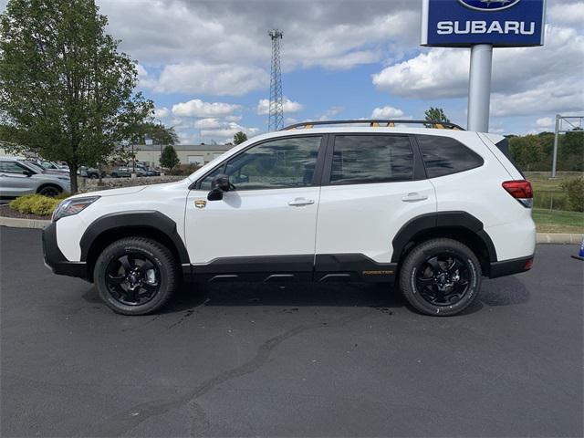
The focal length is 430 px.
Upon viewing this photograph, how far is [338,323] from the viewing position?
4207mm

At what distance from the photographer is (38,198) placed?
35.6ft

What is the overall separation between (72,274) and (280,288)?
2317mm

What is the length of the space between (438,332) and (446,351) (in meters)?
0.41

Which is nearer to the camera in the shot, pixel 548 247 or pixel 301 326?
pixel 301 326

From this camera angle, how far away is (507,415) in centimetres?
270

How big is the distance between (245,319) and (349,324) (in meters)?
1.03

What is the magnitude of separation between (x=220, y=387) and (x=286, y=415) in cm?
58

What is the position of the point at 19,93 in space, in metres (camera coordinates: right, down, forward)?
(-6.40, -2.95, 10.05)

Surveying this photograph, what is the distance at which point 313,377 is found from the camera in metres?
3.18

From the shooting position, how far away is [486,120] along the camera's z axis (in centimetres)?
1077

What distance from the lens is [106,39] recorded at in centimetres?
1086

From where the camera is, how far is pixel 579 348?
12.0 feet

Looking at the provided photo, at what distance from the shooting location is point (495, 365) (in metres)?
3.36

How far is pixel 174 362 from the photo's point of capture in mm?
3402

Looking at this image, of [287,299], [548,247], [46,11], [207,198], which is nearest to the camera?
[207,198]

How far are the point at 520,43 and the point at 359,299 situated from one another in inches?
350

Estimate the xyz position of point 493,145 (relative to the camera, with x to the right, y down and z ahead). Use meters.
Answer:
(2.06, -0.75, 4.39)

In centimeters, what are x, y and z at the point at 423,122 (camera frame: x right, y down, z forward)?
(139, -102, 452)

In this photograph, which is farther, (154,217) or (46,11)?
(46,11)

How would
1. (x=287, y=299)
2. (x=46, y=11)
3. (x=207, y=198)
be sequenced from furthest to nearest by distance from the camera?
(x=46, y=11) > (x=287, y=299) > (x=207, y=198)

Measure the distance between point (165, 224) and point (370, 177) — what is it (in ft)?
6.75
